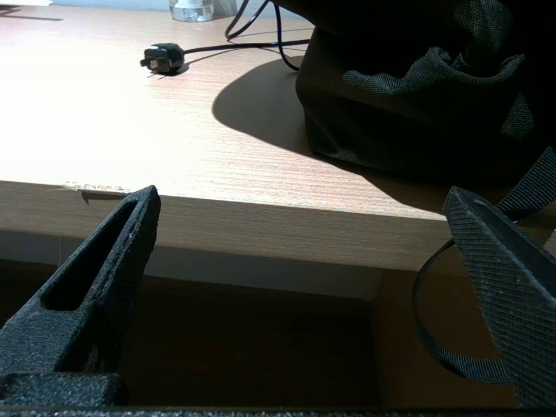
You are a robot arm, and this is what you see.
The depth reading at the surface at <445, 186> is 220 mm.
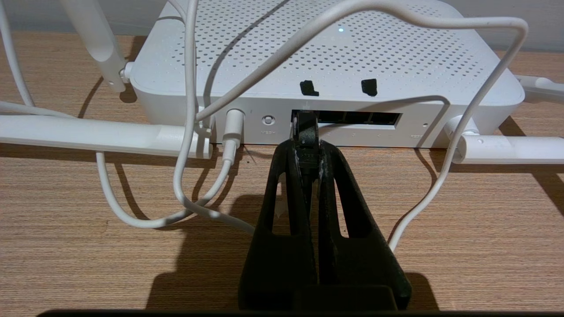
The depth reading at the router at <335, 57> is 168 mm.
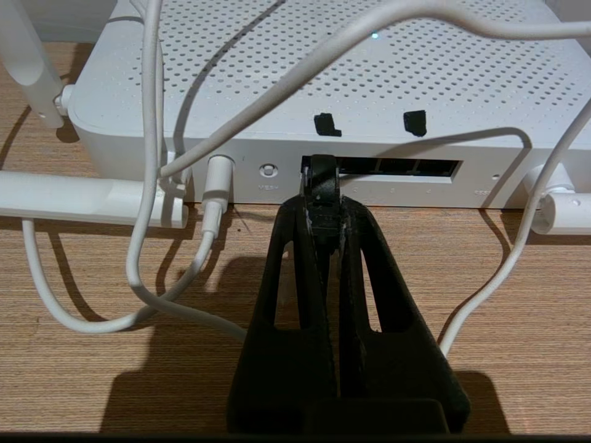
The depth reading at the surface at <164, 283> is 148 mm.
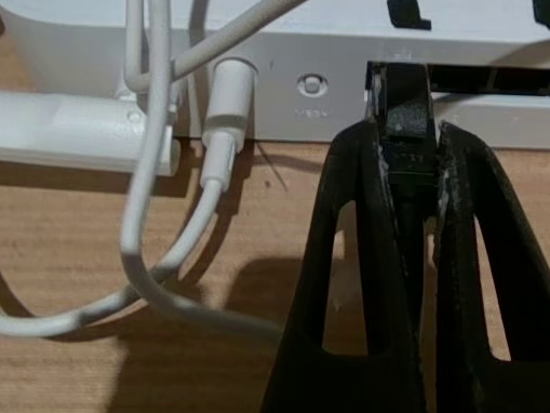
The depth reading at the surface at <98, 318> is 146 mm.
